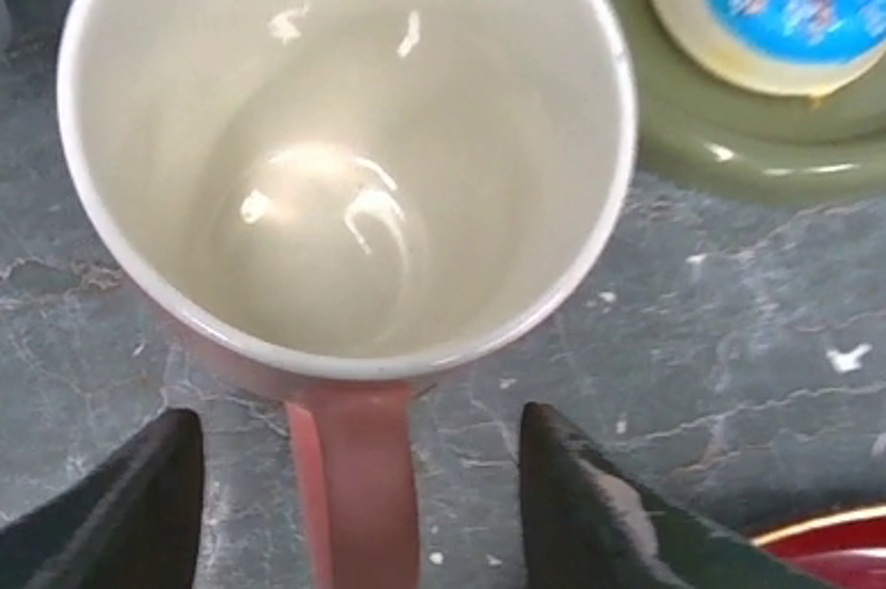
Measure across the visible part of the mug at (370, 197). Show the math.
Real size: about 7.7 cm
Opposite edges: (167, 321), (624, 44)
Size in the image = sqrt((624 - 167)^2 + (321 - 44)^2) = 534 px
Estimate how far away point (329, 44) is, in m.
0.170
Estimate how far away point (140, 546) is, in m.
0.108
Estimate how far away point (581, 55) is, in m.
0.148
